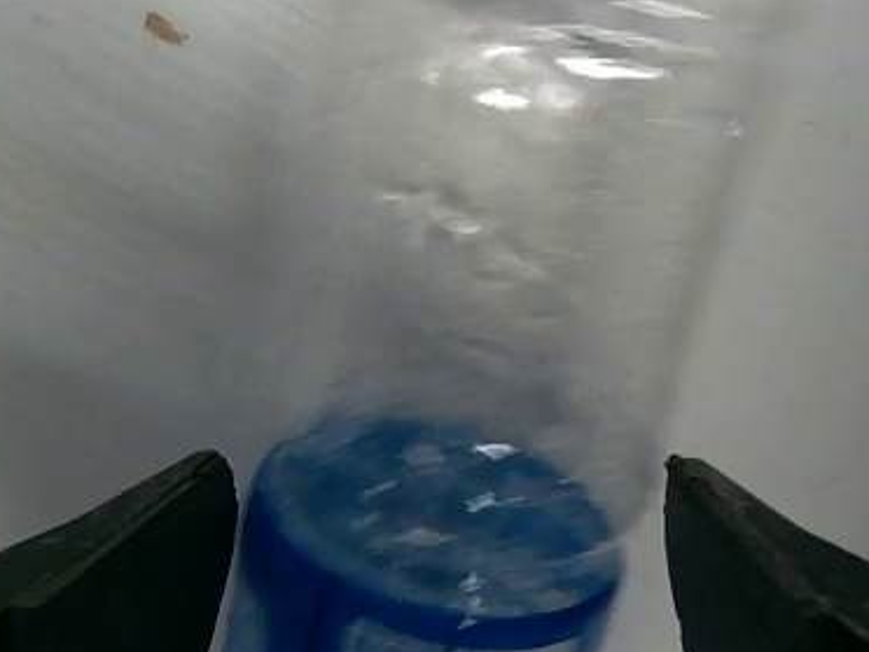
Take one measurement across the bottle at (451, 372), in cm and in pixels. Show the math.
True size ≈ 7.6 cm
Endpoints: (295, 338), (662, 419)
Apparent size = √((662 − 295)² + (419 − 338)²) = 376 px
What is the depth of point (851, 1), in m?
0.17
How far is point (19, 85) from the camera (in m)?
0.15
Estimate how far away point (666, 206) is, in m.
0.17
